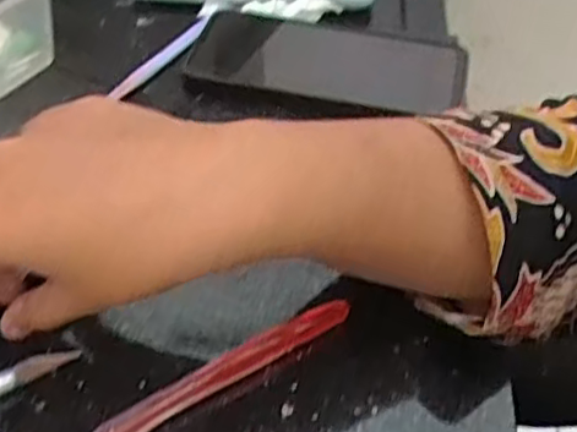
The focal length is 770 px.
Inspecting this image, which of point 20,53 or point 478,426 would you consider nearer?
point 478,426

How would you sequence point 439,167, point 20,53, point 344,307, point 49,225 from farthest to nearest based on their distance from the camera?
point 20,53
point 344,307
point 439,167
point 49,225

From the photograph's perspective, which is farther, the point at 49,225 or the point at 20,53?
the point at 20,53

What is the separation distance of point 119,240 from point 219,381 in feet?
0.257

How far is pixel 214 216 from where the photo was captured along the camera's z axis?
25.8 centimetres

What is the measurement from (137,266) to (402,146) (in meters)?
0.108

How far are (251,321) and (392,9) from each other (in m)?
0.319

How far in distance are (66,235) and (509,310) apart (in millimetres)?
167

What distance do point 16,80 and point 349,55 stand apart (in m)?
0.203

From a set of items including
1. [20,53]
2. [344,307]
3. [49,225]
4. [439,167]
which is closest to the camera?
[49,225]

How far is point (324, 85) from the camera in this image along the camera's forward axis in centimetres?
51.8

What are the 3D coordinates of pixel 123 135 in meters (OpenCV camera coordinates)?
(-0.058, -0.028, 0.270)

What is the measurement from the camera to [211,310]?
335mm

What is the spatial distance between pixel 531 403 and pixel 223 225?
269 millimetres

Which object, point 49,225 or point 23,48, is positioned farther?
point 23,48

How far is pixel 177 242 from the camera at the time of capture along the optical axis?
26.2 cm

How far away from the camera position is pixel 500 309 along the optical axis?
0.292 metres

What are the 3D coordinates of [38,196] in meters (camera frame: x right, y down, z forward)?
(-0.081, -0.006, 0.252)

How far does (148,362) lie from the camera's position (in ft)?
1.357

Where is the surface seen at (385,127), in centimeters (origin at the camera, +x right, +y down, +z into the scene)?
(3.8, -3.4, 29.8)

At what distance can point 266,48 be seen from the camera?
51.1cm

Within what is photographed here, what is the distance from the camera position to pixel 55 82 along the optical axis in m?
0.466

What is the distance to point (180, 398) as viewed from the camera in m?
0.298
